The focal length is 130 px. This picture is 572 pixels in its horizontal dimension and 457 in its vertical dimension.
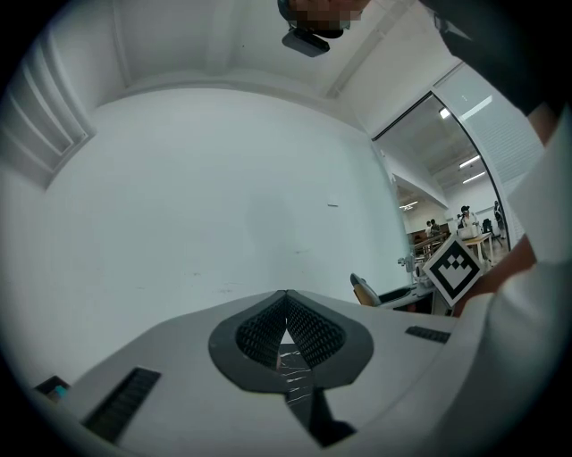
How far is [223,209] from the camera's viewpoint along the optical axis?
602mm

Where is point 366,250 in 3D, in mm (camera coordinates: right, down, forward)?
(576, 167, 870)

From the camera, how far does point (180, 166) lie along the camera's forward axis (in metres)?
0.563

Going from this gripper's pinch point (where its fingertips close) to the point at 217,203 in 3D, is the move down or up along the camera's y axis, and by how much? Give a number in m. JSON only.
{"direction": "up", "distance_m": 0.168}

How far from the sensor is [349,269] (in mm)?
776

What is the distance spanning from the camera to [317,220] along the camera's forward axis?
0.773 meters

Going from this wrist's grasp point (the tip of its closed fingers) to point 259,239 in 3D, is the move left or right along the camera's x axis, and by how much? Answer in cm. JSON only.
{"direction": "left", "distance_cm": 13.2}

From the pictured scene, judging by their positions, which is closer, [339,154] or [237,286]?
[237,286]

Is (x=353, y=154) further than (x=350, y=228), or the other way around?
(x=353, y=154)

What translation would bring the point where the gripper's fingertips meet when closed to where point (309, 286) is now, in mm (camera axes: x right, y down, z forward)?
(115, 253, 549)

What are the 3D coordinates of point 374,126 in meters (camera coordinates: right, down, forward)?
(1.202, -1.365, 1.372)

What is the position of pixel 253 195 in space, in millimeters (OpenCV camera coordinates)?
(-166, -159, 670)

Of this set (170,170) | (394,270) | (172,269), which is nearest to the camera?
(172,269)

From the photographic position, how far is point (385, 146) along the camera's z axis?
1.837 m

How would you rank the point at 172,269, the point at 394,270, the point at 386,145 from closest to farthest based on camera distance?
1. the point at 172,269
2. the point at 394,270
3. the point at 386,145

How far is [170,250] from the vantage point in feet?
1.557

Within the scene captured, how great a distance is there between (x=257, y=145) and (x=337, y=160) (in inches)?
25.29

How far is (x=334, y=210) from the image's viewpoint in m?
0.843

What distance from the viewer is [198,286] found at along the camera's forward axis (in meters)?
0.487

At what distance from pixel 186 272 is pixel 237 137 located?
0.802 meters

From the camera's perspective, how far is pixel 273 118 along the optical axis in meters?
0.877

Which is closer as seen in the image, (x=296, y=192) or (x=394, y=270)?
(x=296, y=192)

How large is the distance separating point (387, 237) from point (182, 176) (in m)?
1.508

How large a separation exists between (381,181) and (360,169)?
1.079 feet

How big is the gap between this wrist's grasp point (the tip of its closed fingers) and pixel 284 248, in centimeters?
55.5

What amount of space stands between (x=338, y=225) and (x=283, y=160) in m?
0.538

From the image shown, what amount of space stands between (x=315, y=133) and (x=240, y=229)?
3.325ft
